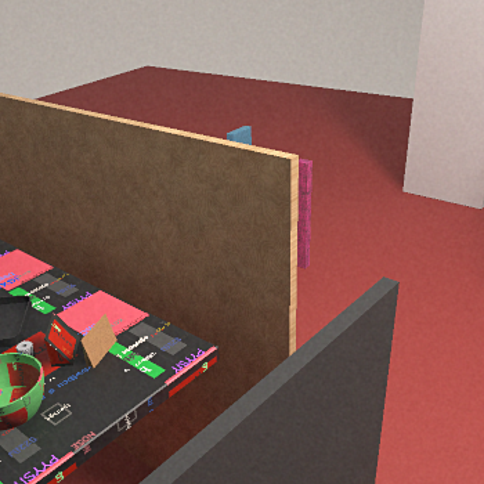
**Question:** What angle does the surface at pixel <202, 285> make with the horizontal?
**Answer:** 90 degrees

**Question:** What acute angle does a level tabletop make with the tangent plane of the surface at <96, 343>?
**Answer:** 76 degrees

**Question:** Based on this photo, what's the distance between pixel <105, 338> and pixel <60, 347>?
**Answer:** 76 millimeters

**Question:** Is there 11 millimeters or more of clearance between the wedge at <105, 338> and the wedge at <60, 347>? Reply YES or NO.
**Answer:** YES

